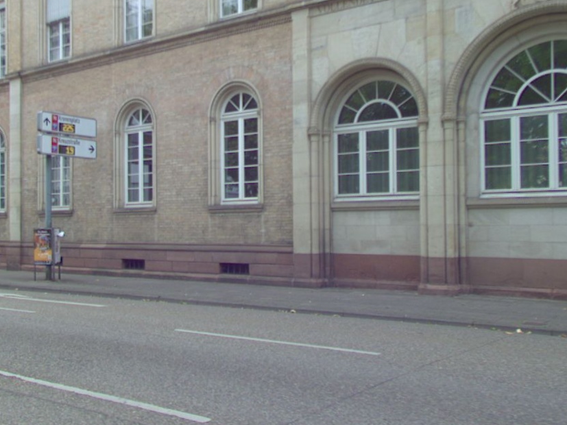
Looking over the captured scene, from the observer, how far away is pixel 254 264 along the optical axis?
15.2 meters

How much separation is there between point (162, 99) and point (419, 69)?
21.7 ft

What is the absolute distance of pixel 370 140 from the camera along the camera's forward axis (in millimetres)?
14509

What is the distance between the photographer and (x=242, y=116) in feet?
51.9

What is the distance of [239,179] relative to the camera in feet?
52.0

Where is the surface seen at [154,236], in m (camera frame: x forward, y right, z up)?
(17.01, -3.27, -0.60)

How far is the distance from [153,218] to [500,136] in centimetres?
823

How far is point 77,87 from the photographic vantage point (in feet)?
61.3

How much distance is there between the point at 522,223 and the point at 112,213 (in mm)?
10058

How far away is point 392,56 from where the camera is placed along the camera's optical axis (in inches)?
538

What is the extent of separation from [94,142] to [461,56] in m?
9.57

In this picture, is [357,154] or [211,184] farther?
[211,184]

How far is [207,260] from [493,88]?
23.2ft

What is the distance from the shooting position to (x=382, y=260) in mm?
14146

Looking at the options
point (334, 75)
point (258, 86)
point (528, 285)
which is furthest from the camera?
point (258, 86)

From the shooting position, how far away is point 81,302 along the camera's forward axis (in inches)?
513

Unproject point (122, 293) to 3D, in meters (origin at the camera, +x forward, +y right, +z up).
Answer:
(14.22, -3.42, -1.69)

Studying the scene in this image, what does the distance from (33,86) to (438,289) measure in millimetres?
13256

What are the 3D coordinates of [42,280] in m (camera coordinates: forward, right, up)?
(17.61, -6.42, -1.77)

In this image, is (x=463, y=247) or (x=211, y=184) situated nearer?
(x=463, y=247)

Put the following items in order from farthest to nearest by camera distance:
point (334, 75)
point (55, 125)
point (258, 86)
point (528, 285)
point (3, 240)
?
point (3, 240), point (55, 125), point (258, 86), point (334, 75), point (528, 285)

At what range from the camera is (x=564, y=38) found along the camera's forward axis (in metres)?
12.6

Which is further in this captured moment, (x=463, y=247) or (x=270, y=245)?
(x=270, y=245)
